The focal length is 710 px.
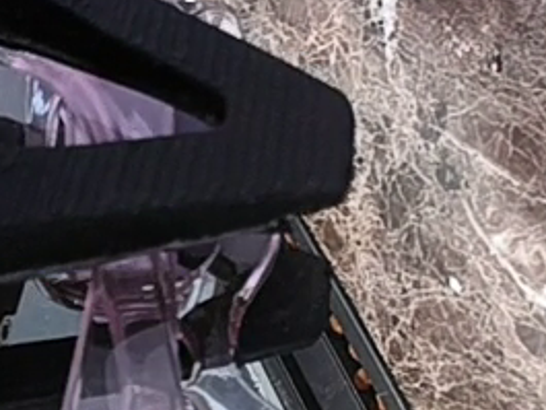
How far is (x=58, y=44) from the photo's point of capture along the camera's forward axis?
87mm

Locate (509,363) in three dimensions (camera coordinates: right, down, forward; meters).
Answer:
(0.071, 0.046, 0.198)

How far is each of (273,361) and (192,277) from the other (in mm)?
185

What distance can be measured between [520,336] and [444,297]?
0.029 m

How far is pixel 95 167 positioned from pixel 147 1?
0.026m

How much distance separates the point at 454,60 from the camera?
0.673 feet

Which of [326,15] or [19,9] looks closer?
[19,9]

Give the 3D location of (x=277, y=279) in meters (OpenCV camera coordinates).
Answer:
(0.001, 0.012, 0.111)

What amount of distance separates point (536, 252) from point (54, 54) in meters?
0.148

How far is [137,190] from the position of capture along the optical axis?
0.073m

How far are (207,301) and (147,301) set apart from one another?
0.010 metres

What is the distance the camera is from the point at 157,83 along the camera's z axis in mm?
85

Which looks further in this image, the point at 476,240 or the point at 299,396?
the point at 299,396

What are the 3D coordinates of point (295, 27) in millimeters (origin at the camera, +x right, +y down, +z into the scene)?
(9, -65, 257)

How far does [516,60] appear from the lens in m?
0.189

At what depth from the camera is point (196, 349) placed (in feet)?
0.339

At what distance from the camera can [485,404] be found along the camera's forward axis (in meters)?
0.205

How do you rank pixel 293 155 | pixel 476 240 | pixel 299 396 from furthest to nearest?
pixel 299 396
pixel 476 240
pixel 293 155

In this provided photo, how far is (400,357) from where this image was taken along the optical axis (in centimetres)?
23.1

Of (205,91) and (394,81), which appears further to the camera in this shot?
(394,81)

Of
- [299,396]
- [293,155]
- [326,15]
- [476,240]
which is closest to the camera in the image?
[293,155]

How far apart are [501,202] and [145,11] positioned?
141mm

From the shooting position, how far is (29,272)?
0.234ft
